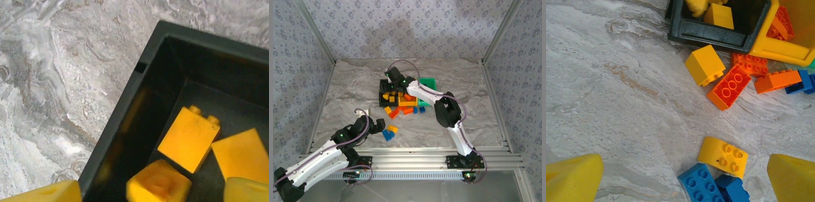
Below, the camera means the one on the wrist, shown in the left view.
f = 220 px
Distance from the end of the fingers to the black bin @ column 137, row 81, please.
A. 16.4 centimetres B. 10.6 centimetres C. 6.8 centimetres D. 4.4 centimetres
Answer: C.
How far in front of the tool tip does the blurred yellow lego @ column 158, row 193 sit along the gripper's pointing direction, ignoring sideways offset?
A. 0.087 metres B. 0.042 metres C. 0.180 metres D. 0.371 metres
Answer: B.
